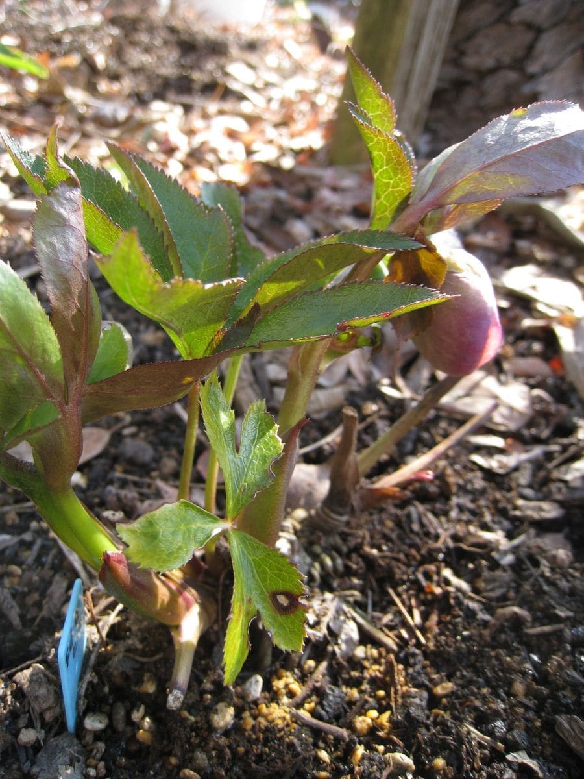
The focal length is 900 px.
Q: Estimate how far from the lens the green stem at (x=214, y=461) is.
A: Maybe 29.0 cm.
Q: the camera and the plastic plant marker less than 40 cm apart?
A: yes
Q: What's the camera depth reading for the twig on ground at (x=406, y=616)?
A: Close to 32.7 cm.
